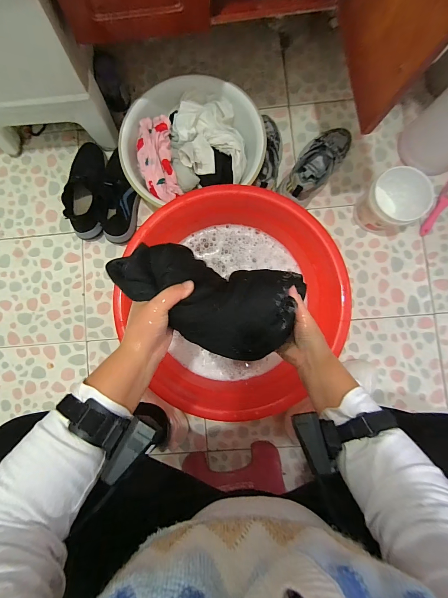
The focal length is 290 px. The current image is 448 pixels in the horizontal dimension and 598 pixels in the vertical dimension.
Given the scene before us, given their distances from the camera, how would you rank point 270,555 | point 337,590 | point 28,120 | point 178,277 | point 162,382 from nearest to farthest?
point 337,590 → point 270,555 → point 178,277 → point 162,382 → point 28,120

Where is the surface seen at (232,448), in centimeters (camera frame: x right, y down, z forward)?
(1.5, 36.4, 72.2)

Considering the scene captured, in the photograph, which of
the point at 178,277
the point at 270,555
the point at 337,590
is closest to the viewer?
the point at 337,590

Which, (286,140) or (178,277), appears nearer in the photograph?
(178,277)

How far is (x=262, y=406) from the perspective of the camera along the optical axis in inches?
22.65

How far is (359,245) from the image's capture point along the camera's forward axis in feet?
2.49

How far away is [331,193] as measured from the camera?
0.76 metres

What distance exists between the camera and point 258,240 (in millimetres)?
686

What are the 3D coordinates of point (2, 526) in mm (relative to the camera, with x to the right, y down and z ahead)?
(-186, 189, 229)

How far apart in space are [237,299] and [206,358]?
12.29 inches

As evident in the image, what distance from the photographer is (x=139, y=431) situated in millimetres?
300

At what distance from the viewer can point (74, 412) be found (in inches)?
11.54

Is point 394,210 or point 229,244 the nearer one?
point 229,244

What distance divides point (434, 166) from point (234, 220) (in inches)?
19.29

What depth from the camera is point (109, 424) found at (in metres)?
0.30

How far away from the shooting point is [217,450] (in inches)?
28.28

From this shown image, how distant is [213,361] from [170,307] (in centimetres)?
35.1

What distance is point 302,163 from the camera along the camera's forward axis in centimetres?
70.0

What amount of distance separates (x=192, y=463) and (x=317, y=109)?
37.05 inches

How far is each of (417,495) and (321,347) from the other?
0.18m

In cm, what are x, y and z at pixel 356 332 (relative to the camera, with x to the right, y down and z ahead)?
(32.2, 8.1, 75.2)

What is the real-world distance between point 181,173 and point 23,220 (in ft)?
1.51

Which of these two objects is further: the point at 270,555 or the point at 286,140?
the point at 286,140
